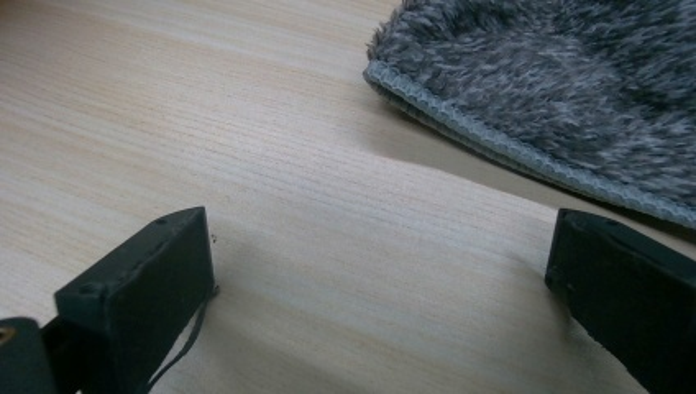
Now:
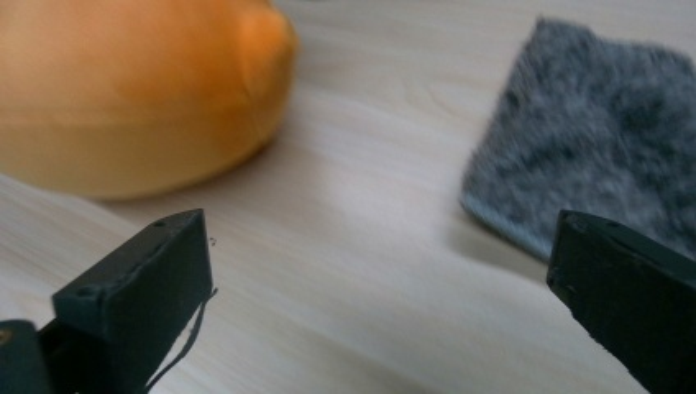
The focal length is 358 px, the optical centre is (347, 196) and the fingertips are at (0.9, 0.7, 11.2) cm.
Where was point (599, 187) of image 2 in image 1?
[541, 56]
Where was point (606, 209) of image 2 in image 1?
[551, 79]
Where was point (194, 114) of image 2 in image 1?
out of view
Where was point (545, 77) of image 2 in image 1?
out of view
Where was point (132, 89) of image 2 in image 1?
out of view
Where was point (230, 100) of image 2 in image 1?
out of view
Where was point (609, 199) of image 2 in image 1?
[554, 69]
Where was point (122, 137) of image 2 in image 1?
out of view
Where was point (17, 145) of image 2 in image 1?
out of view
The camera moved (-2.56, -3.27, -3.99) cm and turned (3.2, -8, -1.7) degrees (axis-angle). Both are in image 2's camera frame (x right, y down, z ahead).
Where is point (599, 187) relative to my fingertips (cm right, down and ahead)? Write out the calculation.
Match in image 1: (541, 56)
Lens distortion: small
Without the rotation = (541, 56) rotated by (-3.2, 8, 1.7) degrees = (611, 74)
Shift in y = 74 - 187 = -113 px
Pixels from centre = 74 - 196 = -122 px
Depth = (focal length * move down - pixels from centre * move ahead) / shift = (358 * (-3.27) - (-122) * (-3.99)) / (-113) = (-1170.66 - 486.78) / (-113) = -1657.44 / (-113) = 14.7 cm
Right of the camera ≈ 10.5 cm
Down from the camera ≈ -0.4 cm
From the fingertips = (right, down, depth) - fingertips = (10.5, -0.4, 14.7) - (0.9, 0.7, 11.2) = (9.6, -1.1, 3.5) cm
Between the fingers? no
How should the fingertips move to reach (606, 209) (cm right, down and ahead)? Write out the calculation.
Match in image 1: (551, 79)
Lens distortion: small
Without the rotation = (551, 79) rotated by (-3.2, 8, 1.7) degrees = (623, 98)
Shift in y = 98 - 209 = -111 px
Pixels from centre = 98 - 196 = -98 px
Depth = (focal length * move down - pixels from centre * move ahead) / shift = (358 * (-3.27) - (-98) * (-3.99)) / (-111) = (-1170.66 - 391.02) / (-111) = -1561.68 / (-111) = 14.1 cm
Right of the camera = (x - centre x) * depth / focal length = (606 - 347) * 14.1 / 358 = 10.2 cm
Down from the camera = (y - centre y) * depth / focal length = (209 - 196) * 14.1 / 358 = 0.5 cm
From the fingertips = (right, down, depth) - fingertips = (10.2, 0.5, 14.1) - (0.9, 0.7, 11.2) = (9.3, -0.2, 2.9) cm
Between the fingers? no
